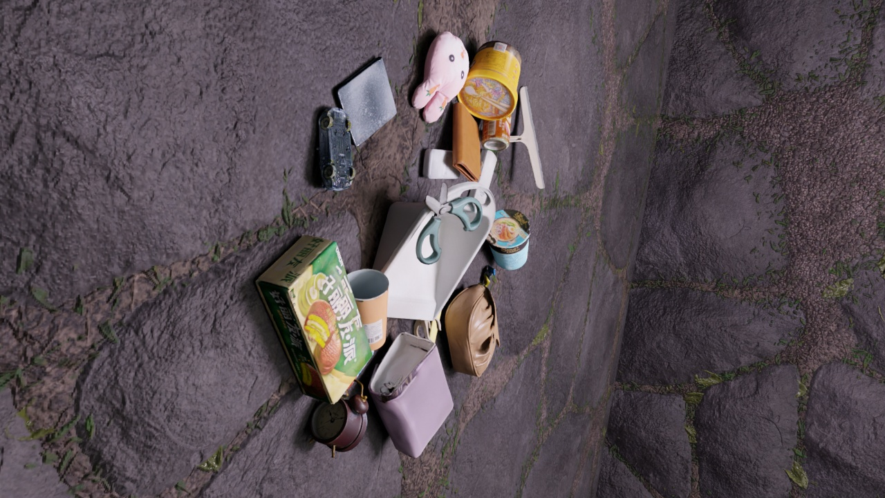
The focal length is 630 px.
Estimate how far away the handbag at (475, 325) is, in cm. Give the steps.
Opposite edges: (467, 287), (479, 376)
Real size: about 19.9 cm
Size in the image = sqrt((479 - 467)^2 + (376 - 287)^2) = 90 px
Distance from the camera = focal length * real size / size in the image = 630 * 19.9 / 90 = 139.3 cm
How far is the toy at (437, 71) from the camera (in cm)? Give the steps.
Opposite edges: (457, 36), (426, 122)
Real size: about 16.4 cm
Size in the image = sqrt((457 - 426)^2 + (122 - 36)^2) = 91 px
Distance from the camera = focal length * real size / size in the image = 630 * 16.4 / 91 = 113.5 cm
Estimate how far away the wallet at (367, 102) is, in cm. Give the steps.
Opposite edges: (382, 58), (356, 146)
Real size: about 14.3 cm
Size in the image = sqrt((382 - 356)^2 + (146 - 58)^2) = 92 px
Distance from the camera = focal length * real size / size in the image = 630 * 14.3 / 92 = 97.9 cm
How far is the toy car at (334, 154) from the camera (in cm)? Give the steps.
Opposite edges: (331, 107), (338, 191)
Real size: about 12.3 cm
Size in the image = sqrt((338 - 331)^2 + (191 - 107)^2) = 84 px
Distance from the camera = focal length * real size / size in the image = 630 * 12.3 / 84 = 92.2 cm
